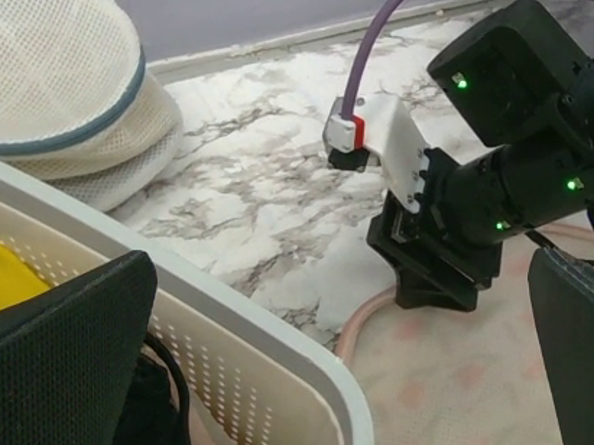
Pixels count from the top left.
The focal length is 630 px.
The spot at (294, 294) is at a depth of 508 mm.
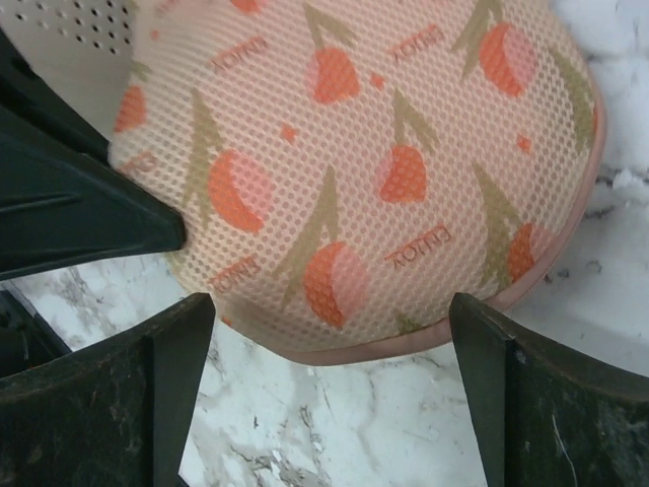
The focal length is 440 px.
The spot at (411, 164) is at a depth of 145 mm.
